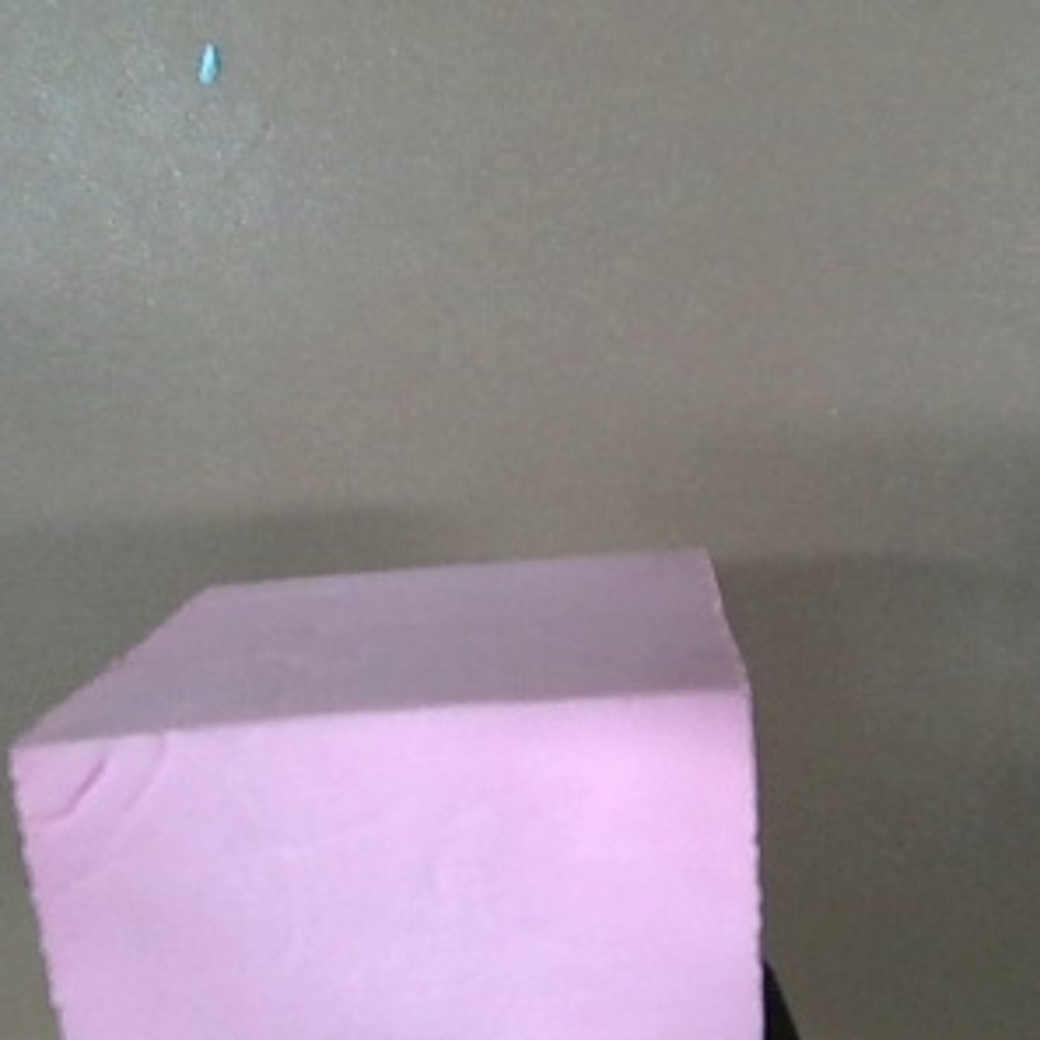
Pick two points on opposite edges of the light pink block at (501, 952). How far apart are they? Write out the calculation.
Real size ≈ 6.3 cm
Opposite edges: (54, 984), (756, 934)
Size in the image = √((756 - 54)² + (984 - 934)²) = 704 px
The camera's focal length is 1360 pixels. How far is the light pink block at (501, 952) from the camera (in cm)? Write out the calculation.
Depth = focal length × real size / size in the image = 1360 × 6.3 / 704 = 12.2 cm
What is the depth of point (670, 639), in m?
0.137
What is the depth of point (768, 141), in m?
0.226
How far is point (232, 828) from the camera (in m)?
0.117
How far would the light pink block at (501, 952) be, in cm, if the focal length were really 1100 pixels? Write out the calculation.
Depth = focal length × real size / size in the image = 1100 × 6.3 / 704 = 9.8 cm
